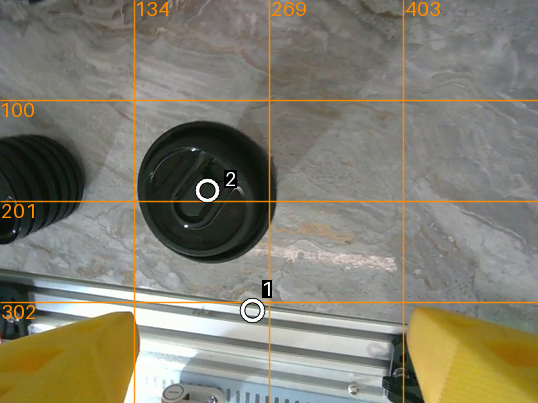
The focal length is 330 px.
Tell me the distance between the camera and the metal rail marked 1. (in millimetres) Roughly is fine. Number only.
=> 338
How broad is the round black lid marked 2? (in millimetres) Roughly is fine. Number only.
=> 83
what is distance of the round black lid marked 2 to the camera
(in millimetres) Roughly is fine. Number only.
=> 188
